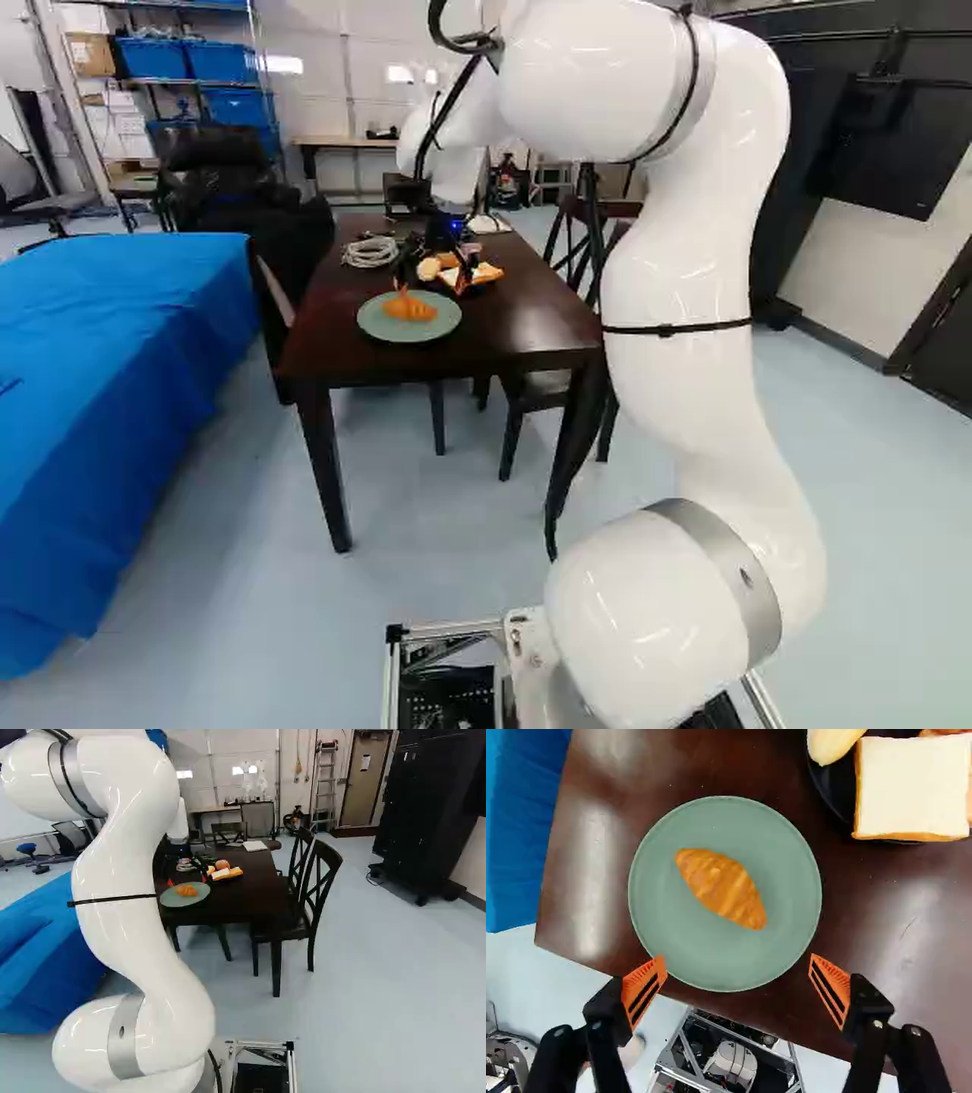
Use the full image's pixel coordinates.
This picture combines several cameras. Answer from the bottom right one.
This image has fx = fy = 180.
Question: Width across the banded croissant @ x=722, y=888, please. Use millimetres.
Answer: About 65 millimetres

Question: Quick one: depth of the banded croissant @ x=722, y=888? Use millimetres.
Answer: About 210 millimetres

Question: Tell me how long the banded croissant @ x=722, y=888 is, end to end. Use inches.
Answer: About 4.9 inches

